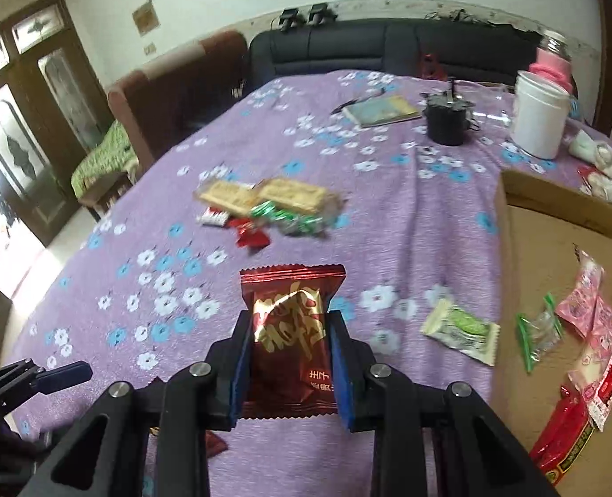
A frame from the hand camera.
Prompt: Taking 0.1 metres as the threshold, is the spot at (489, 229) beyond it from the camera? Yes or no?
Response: yes

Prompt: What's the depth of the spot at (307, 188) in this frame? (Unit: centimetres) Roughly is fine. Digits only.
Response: 27

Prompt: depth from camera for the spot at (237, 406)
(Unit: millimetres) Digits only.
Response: 70

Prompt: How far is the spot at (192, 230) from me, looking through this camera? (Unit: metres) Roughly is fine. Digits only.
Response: 0.28

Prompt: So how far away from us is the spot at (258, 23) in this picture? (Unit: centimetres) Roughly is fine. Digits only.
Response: 131

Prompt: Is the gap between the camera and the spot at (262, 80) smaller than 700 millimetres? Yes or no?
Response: no

